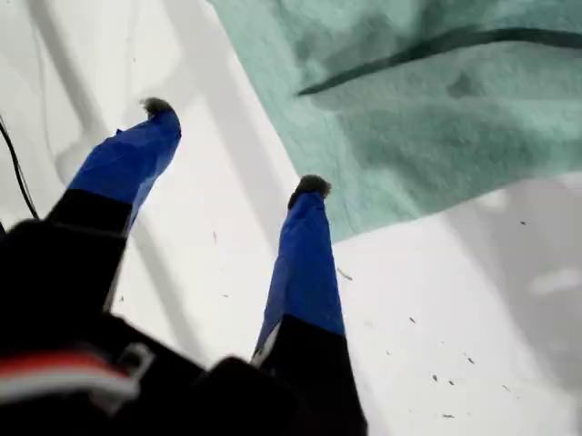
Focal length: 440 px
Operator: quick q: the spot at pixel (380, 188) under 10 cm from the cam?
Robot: No
